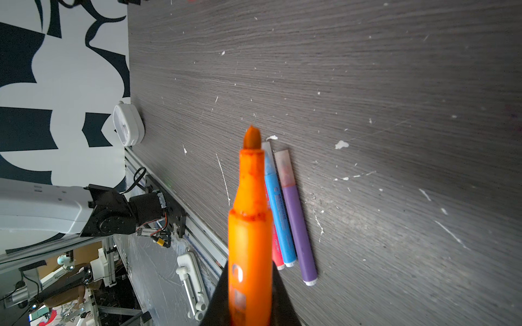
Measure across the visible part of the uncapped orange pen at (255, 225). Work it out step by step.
Real size ≈ 1.4 cm
Edges: (228, 225), (272, 226)
Apparent size = sqrt((272 - 228)^2 + (226 - 225)^2) = 44 px
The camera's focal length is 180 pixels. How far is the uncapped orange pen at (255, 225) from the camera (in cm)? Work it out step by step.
Depth = focal length * real size / apparent size = 180 * 1.4 / 44 = 5.7 cm
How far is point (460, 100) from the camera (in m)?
0.113
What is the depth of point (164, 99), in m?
0.386
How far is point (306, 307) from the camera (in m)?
0.206
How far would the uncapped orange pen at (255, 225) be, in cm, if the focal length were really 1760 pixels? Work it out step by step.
Depth = focal length * real size / apparent size = 1760 * 1.4 / 44 = 56.0 cm
